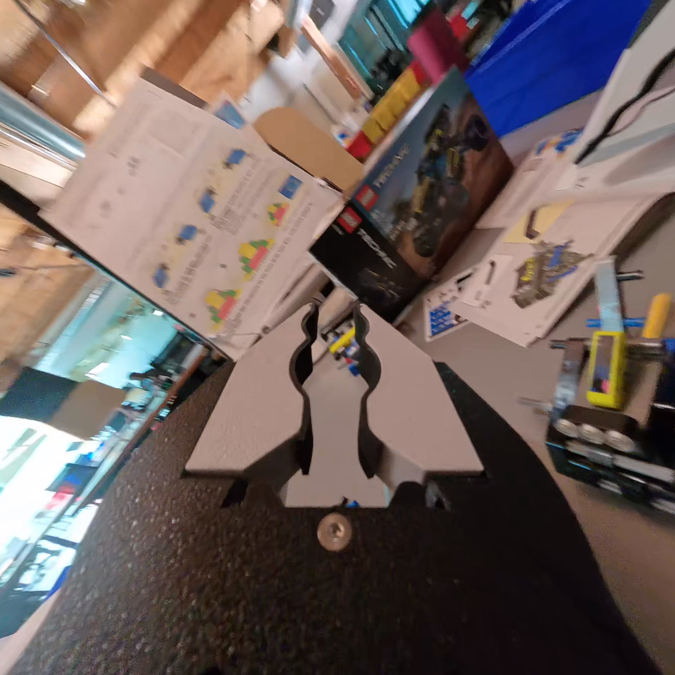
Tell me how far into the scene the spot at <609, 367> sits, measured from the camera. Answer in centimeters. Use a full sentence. Along the camera's viewing axis, the spot at <609, 367> is 11.6 cm out.
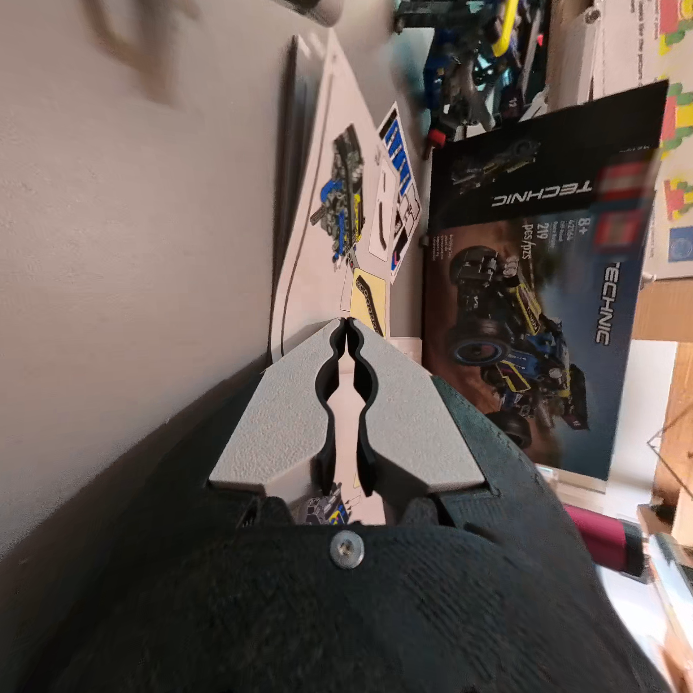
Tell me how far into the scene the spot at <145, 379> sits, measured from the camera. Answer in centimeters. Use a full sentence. Along the camera's viewing axis, the spot at <145, 379> is 8.0 cm out.
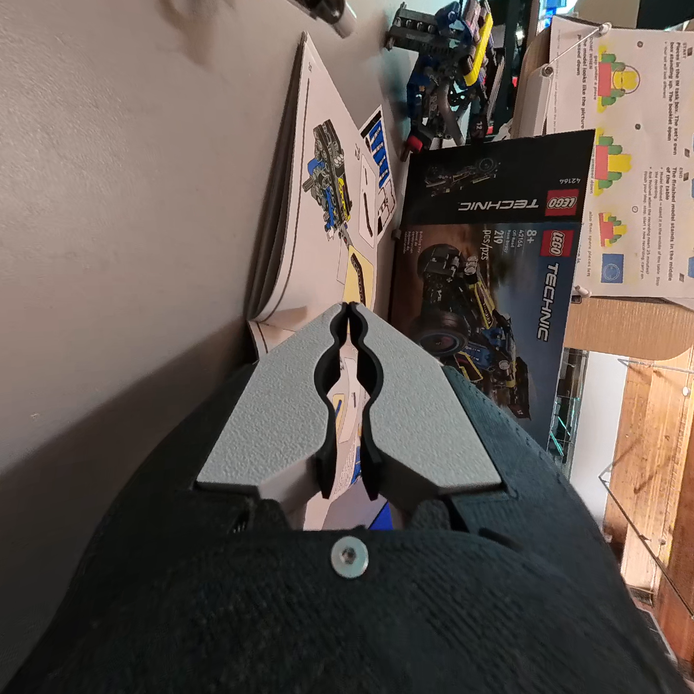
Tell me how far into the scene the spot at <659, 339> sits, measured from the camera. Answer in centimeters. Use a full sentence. Along the camera's viewing axis, the spot at <659, 339> is 34.6 cm out.
